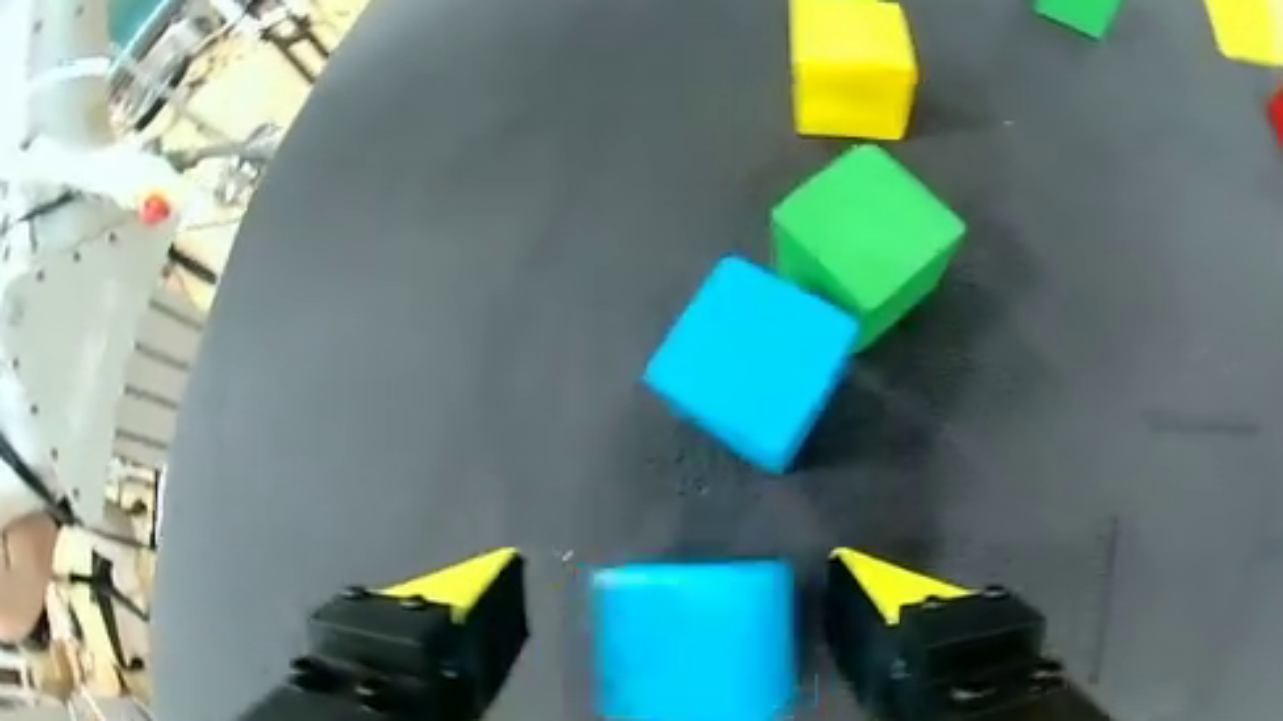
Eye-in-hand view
The 3D distance between the blue cube at <750, 364> and the yellow cube at <850, 43> comes to 9.0 centimeters.
In this photo, of the blue cube at <750, 364> and the yellow cube at <850, 43>, the one closer to the camera is the blue cube.
To grasp the blue cube at <750, 364>, the gripper must open about 3.1 centimeters.
The distance between the lens and the green cube at <863, 235> is 10.6 centimeters.
